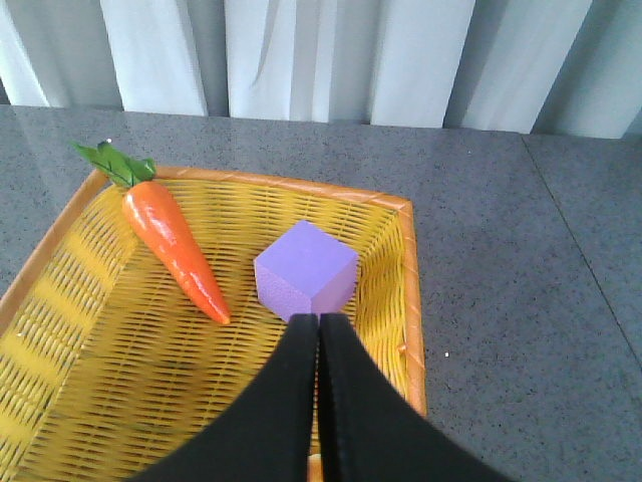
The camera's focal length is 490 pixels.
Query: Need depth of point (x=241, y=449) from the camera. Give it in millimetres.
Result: Its depth is about 63 mm.
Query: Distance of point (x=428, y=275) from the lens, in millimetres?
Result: I'd say 480 mm.
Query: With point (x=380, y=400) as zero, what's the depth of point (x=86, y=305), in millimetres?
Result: The gap is 322 mm.
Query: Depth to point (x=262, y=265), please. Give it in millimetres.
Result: Looks like 385 mm.
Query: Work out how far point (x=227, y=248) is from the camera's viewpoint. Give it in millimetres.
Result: It's roughly 464 mm from the lens.
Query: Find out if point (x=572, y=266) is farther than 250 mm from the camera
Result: yes
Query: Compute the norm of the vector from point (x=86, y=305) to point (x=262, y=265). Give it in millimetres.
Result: Roughly 145 mm.
